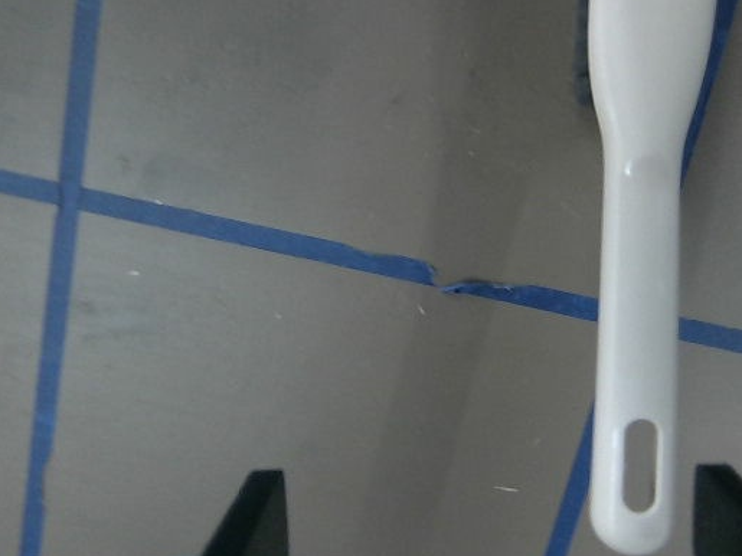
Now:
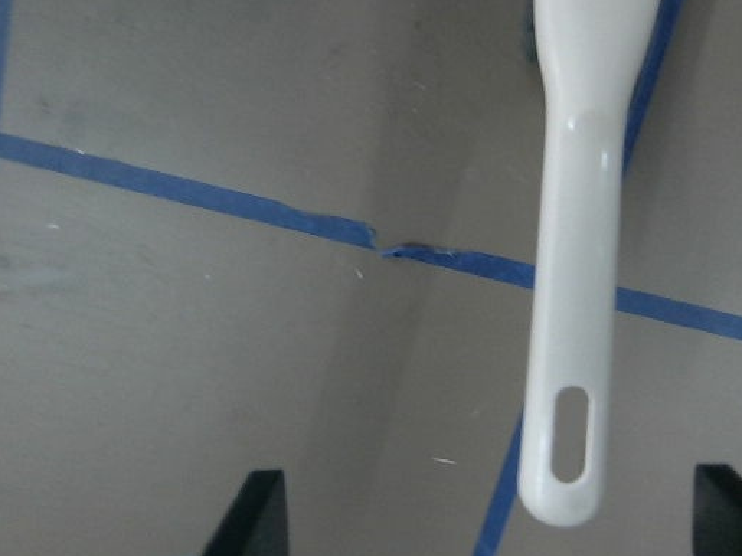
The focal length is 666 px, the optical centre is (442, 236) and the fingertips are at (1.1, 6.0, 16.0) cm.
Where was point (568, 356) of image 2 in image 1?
[636, 390]
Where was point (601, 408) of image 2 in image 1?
[669, 439]
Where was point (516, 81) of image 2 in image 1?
[569, 123]
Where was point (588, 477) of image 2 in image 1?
[659, 506]
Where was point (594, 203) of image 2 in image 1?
[654, 243]
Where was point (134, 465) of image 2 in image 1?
[210, 498]
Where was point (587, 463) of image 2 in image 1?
[657, 493]
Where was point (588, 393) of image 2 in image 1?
[656, 426]
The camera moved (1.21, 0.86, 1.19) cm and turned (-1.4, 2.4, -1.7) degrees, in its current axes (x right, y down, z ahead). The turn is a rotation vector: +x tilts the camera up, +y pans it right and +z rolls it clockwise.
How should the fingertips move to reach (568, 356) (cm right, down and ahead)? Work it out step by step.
Same point in image 1: (636, 390)
Lens distortion: small
Corrected for the turn = (636, 390) rotated by (1.4, -2.4, 1.7) degrees = (601, 377)
Parallax in x = 601 - 568 = 33 px
Pixels from centre = 601 - 442 = 159 px
Depth = (focal length · move right - pixels from centre · move ahead) / parallax = (666 · 1.21 - 159 · 1.19) / 33 = (805.86 - 189.21) / 33 = 616.65 / 33 = 18.7 cm
Right of the camera = (x - centre x) · depth / focal length = (568 - 442) · 18.7 / 666 = 3.5 cm
Down from the camera = (y - centre y) · depth / focal length = (356 - 236) · 18.7 / 666 = 3.4 cm
From the fingertips = (right, down, depth) - fingertips = (3.5, 3.4, 18.7) - (1.1, 6.0, 16.0) = (2.4, -2.6, 2.7) cm
Is that point where the fingertips would close? no
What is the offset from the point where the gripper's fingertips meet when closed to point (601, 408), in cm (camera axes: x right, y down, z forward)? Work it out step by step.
Same point in image 1: (669, 439)
Lens distortion: small
Corrected for the turn = (669, 439) rotated by (1.4, -2.4, 1.7) degrees = (631, 425)
Parallax in x = 631 - 601 = 30 px
Pixels from centre = 631 - 442 = 189 px
Depth = (focal length · move right - pixels from centre · move ahead) / parallax = (666 · 1.21 - 189 · 1.19) / 30 = (805.86 - 224.91) / 30 = 580.95 / 30 = 19.4 cm
Right of the camera = (x - centre x) · depth / focal length = (601 - 442) · 19.4 / 666 = 4.6 cm
Down from the camera = (y - centre y) · depth / focal length = (408 - 236) · 19.4 / 666 = 5.0 cm
From the fingertips = (right, down, depth) - fingertips = (4.6, 5.0, 19.4) - (1.1, 6.0, 16.0) = (3.5, -1.0, 3.4) cm
Is that point where the fingertips would close? no
